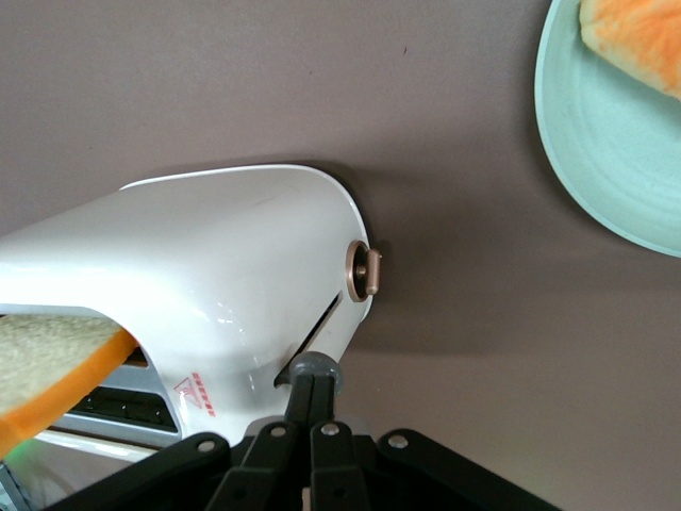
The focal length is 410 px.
In camera coordinates, the toaster button located at (316,369) has a depth of 0.159 m.
In camera coordinates, point (242,125) has a depth of 0.291 m.
In camera coordinates, point (375,182) has a depth of 0.279 m.
In camera coordinates, point (549,182) has a depth of 0.244 m.
In camera coordinates, point (410,398) has a depth of 0.352 m.
In camera coordinates, point (408,172) has a depth of 0.269 m.
